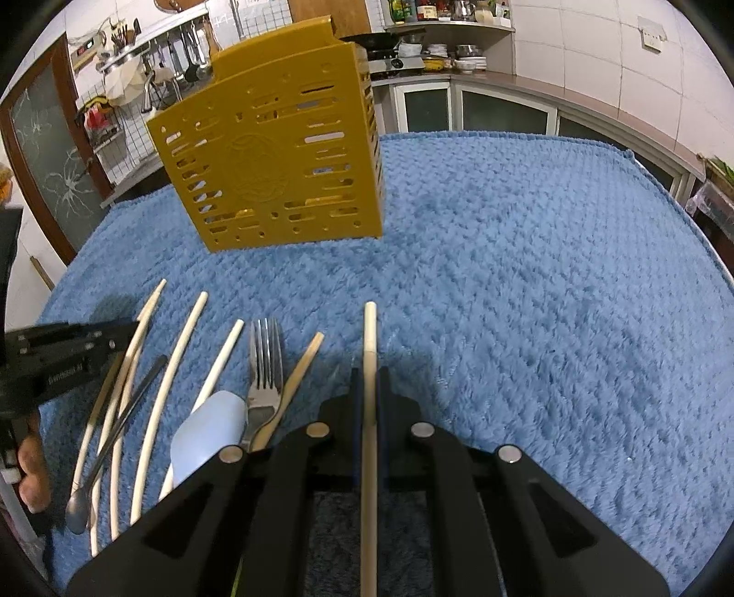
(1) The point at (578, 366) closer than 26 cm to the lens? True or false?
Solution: true
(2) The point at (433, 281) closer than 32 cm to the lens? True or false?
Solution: true
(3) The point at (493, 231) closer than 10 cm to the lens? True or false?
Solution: false
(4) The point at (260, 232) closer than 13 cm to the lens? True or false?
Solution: false
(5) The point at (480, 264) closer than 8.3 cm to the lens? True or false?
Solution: false
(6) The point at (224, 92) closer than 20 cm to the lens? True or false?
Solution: true
